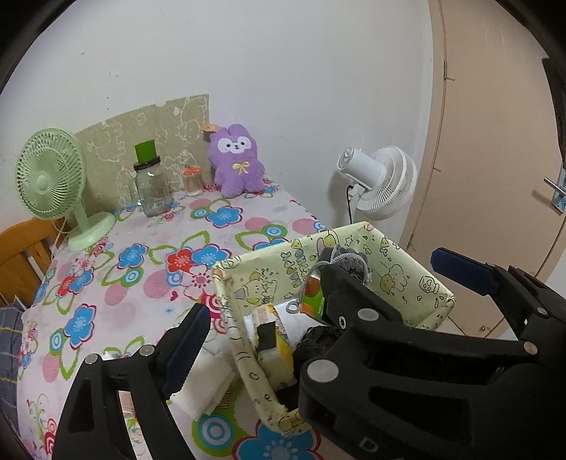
How far apart are the spot at (244, 335) and the spot at (113, 244) in real space, point to point? No need to be exact.
Around 0.44 metres

The spot at (238, 367) and the spot at (457, 137): distance? No need to be exact.
Around 1.20 metres

How far from the camera would you say the spot at (244, 335) is? No need to be exact.
Around 0.16 metres

What's the distance to the spot at (457, 137) from the camera position? No need to be exact.
Around 0.70 metres

